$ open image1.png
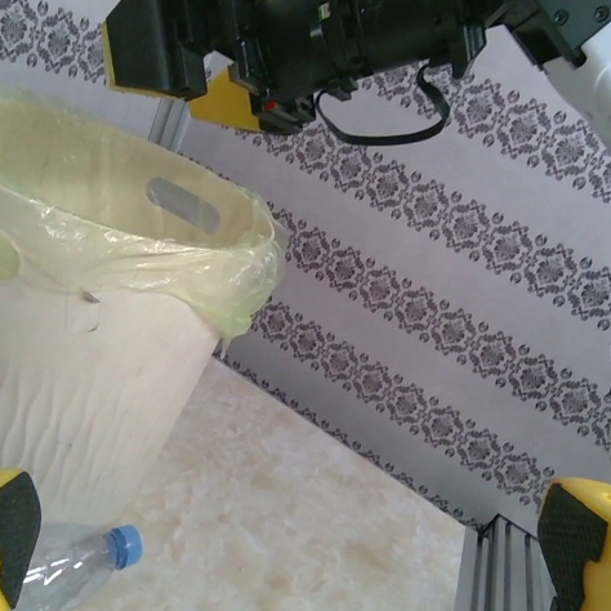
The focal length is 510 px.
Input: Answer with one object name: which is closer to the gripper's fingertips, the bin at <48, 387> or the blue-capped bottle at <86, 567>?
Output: the bin
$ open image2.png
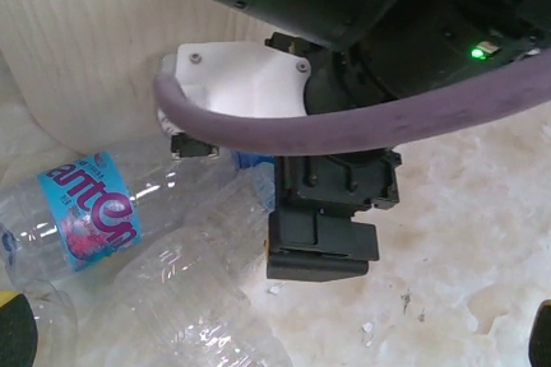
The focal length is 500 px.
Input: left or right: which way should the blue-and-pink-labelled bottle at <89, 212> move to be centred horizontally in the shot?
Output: right
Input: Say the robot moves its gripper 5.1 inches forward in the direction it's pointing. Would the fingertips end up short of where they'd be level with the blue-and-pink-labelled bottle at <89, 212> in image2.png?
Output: yes
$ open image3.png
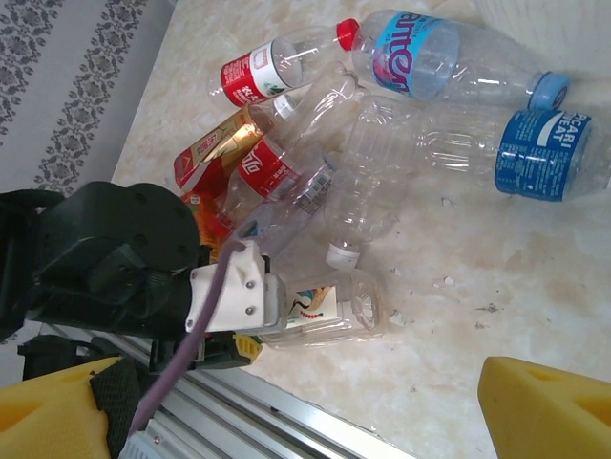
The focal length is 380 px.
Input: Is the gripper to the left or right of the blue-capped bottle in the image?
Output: left
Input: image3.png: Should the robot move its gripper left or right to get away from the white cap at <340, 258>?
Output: left
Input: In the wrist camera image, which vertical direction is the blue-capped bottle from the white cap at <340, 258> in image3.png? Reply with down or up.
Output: up
